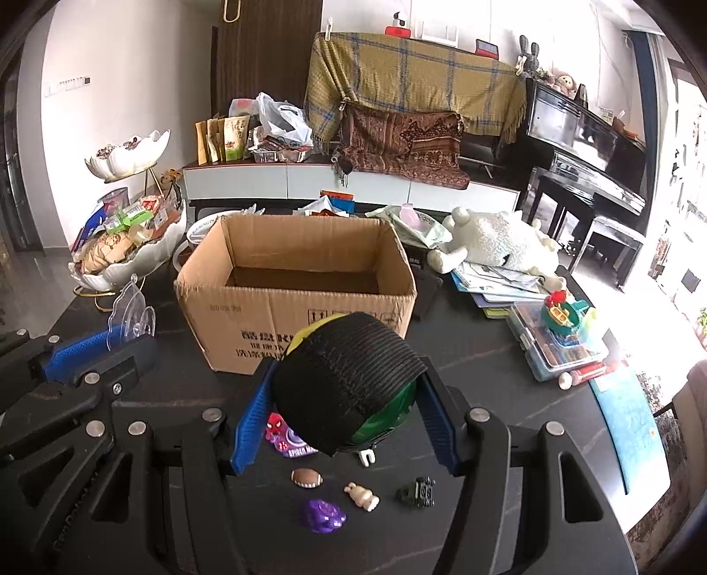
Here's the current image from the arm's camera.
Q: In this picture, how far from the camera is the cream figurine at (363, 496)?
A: 20.4 cm
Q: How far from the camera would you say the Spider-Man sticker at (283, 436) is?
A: 25.0 cm
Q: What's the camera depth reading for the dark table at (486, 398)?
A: 30.9 cm
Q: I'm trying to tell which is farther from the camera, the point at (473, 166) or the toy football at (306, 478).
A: The point at (473, 166)
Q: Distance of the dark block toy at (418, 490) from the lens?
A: 19.9 cm
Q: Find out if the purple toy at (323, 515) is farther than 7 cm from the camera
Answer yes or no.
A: Yes
